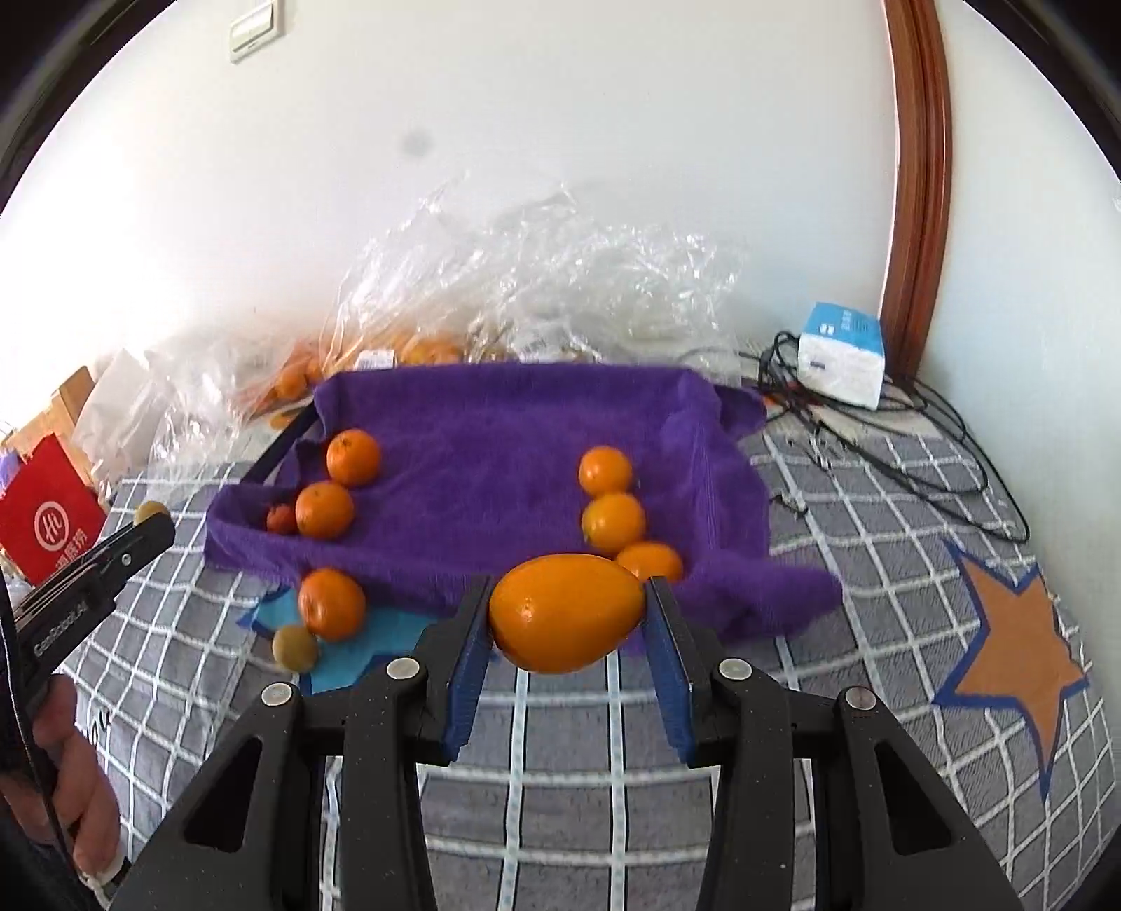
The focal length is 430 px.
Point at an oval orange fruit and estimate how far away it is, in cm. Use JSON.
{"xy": [562, 612], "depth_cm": 9.8}
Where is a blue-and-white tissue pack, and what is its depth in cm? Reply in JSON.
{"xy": [842, 343], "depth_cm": 32.5}
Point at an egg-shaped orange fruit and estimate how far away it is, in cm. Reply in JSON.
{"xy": [324, 507], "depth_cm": 24.1}
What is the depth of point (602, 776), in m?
0.150
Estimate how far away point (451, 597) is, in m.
0.201
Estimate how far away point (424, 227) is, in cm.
33.5
